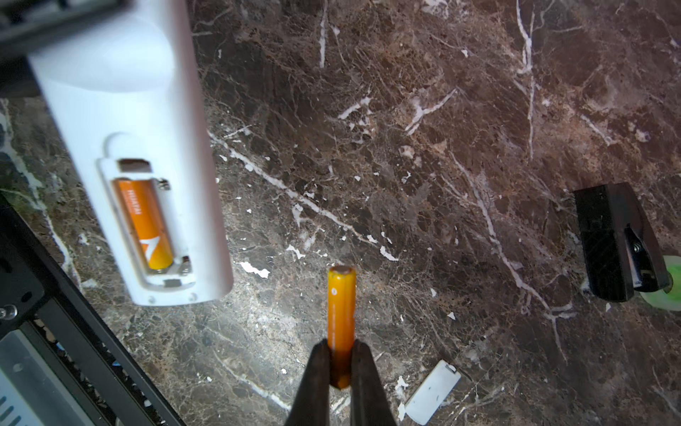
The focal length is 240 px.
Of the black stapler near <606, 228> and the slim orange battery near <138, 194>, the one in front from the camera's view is the slim orange battery.
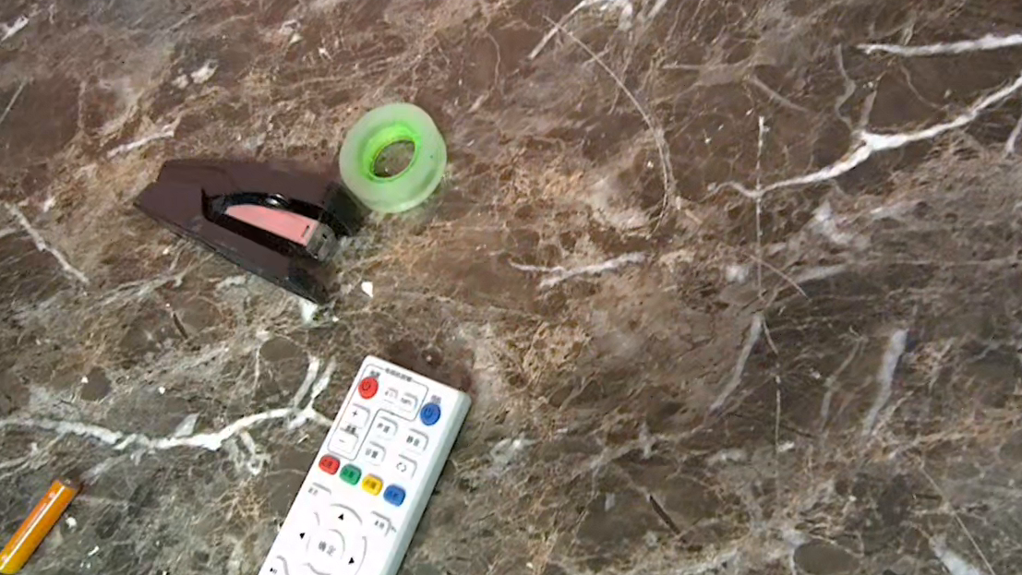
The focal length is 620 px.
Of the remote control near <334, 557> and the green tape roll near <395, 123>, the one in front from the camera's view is the remote control.
